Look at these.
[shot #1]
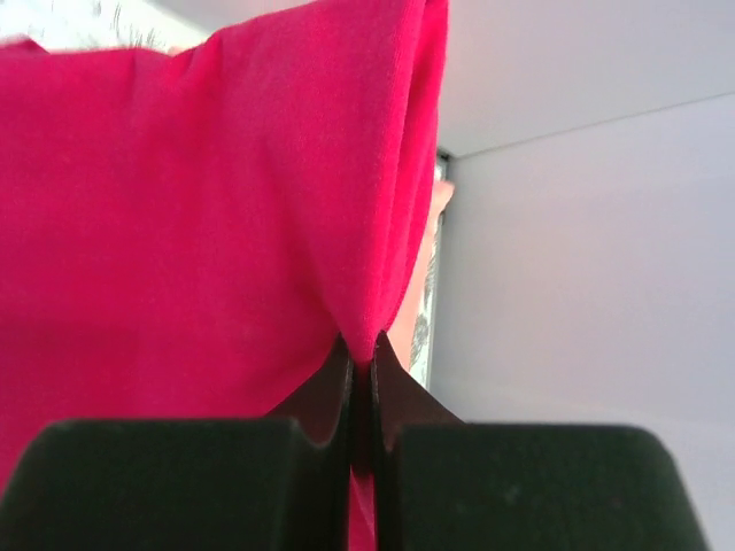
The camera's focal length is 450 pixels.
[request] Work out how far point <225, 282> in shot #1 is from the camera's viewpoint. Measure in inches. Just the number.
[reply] 6.2
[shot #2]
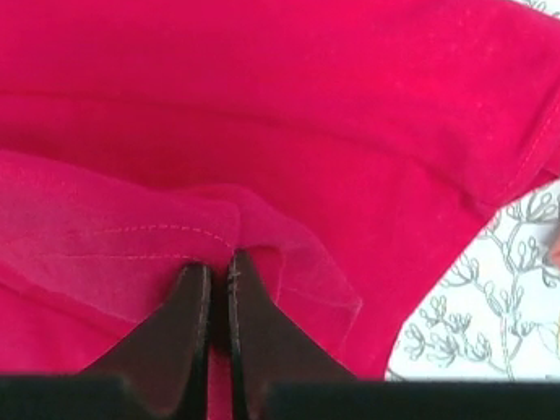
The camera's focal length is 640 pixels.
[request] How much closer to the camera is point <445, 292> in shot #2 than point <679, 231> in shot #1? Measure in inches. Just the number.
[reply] 2.9
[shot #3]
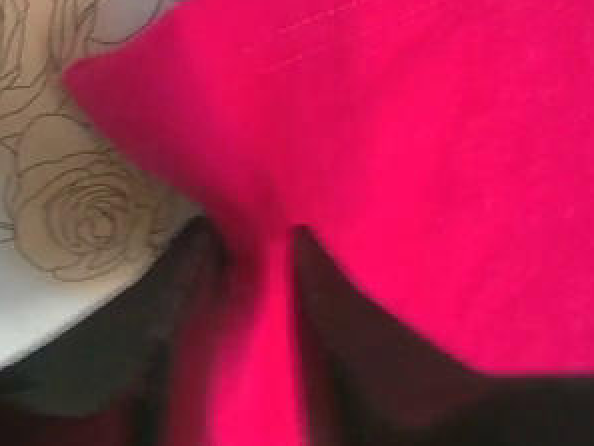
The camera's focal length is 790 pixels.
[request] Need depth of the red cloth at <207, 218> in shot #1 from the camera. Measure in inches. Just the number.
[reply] 6.4
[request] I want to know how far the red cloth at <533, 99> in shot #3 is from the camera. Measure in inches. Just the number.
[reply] 6.6
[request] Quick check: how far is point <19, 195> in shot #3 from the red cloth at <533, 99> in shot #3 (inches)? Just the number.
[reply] 4.2
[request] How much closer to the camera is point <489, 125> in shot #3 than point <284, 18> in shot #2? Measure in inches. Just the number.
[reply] 2.9
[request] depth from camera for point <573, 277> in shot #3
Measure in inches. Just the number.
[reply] 8.0
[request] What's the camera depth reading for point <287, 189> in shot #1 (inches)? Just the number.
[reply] 5.7
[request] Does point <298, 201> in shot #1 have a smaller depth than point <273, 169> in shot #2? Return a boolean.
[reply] True
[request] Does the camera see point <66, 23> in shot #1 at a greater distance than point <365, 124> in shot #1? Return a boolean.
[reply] True
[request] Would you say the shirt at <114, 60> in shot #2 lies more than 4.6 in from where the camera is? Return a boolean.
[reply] True
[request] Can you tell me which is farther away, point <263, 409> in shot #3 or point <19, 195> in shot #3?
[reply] point <263, 409> in shot #3
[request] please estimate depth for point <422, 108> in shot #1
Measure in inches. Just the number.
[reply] 5.7
